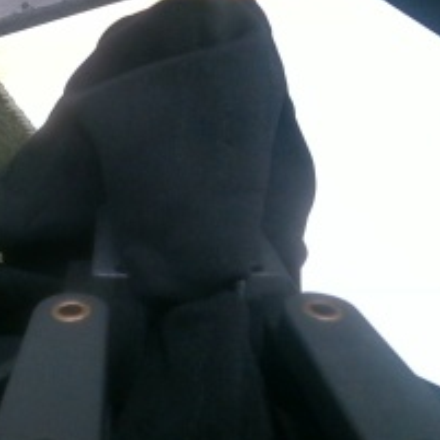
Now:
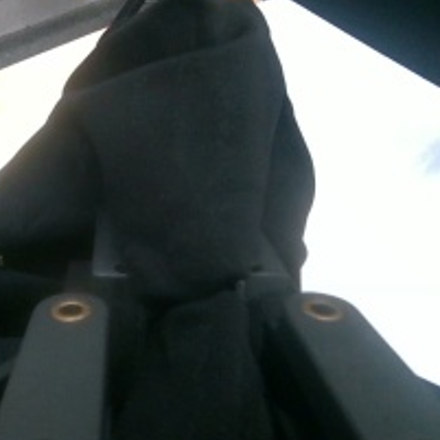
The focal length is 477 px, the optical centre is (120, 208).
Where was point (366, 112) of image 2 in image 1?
[423, 93]
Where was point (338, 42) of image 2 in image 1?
[396, 23]
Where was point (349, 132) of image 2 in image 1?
[405, 111]
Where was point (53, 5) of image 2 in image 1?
out of view
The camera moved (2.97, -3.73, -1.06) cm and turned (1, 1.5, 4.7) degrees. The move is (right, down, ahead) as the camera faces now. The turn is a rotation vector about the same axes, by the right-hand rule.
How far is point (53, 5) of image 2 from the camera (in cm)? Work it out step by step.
Same point in image 1: out of view, so can't triangulate
Depth by eye: about 178.7 cm
